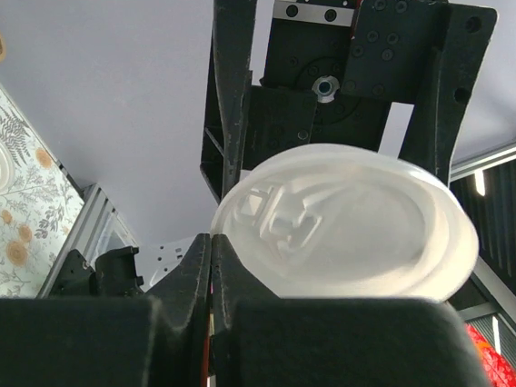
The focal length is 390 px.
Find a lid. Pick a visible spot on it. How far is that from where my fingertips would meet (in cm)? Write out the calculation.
Where the fingertips would meet: at (213, 236), depth ≈ 14.9 cm
Lid: at (343, 223), depth ≈ 15.7 cm
Forward = object depth - fingertip depth = 15.7 - 14.9 = 0.8 cm
Right of the fingertips ≈ 5.2 cm
Down from the fingertips ≈ -0.4 cm
Straight-line distance = sqrt(forward^2 + right^2 + down^2) = sqrt(0.8^2 + 5.2^2 + (-0.4)^2) = 5.3 cm
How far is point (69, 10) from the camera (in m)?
0.69
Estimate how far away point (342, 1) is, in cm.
20.7
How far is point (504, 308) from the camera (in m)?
3.50
